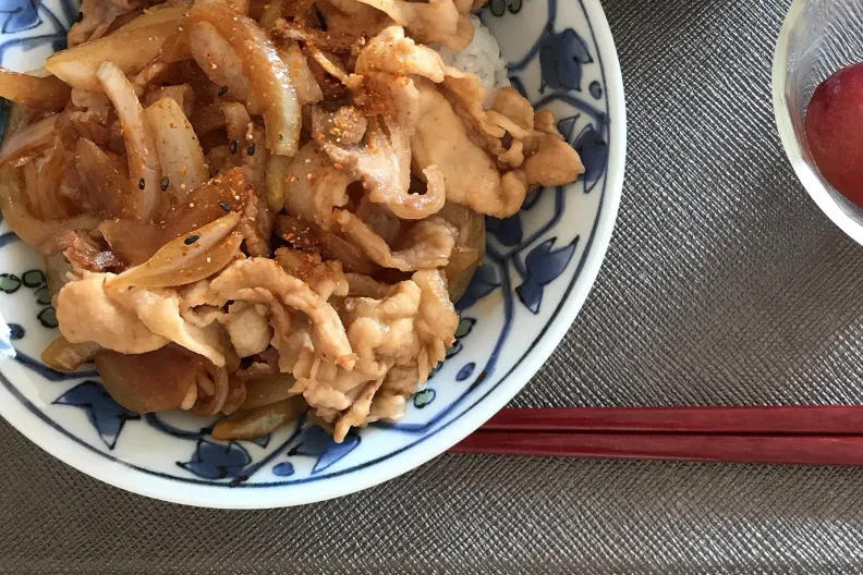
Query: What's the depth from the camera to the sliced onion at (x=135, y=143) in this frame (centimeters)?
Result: 31.8 cm
